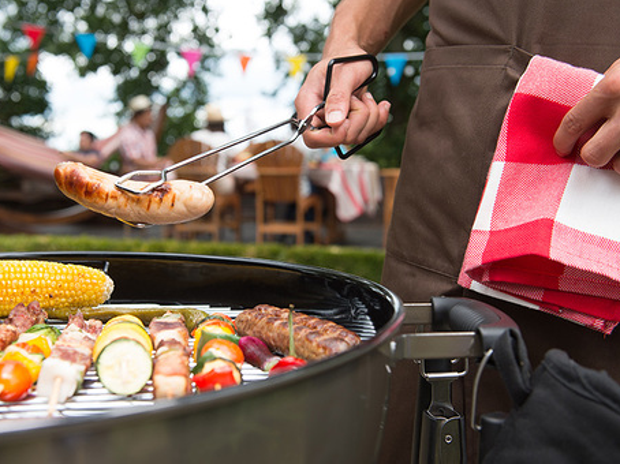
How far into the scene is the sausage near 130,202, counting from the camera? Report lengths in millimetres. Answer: Around 695 mm
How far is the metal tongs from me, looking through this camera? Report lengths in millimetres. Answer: Around 735 mm
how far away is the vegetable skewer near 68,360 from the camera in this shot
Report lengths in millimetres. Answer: Around 638 mm
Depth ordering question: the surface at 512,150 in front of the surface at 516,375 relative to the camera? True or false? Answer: False
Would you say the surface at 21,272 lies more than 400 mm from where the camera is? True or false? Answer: True
